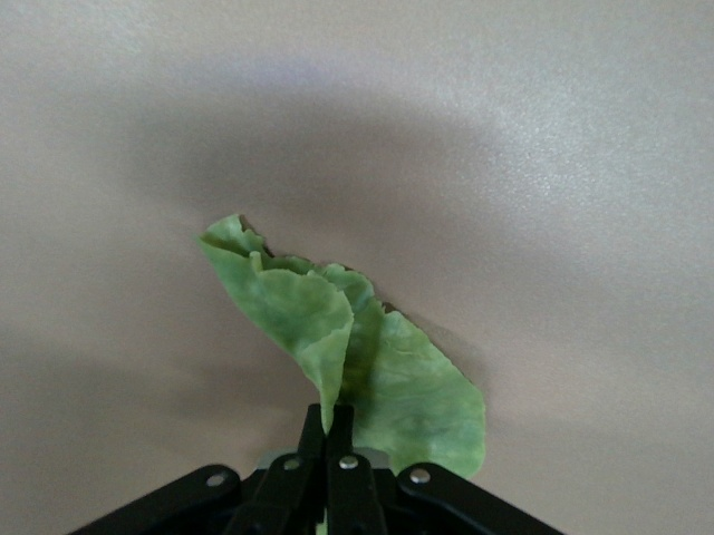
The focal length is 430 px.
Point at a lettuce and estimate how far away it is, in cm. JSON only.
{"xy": [368, 359], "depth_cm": 15.5}
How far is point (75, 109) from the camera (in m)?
0.156
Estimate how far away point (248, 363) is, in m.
0.175
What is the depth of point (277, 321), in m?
0.154
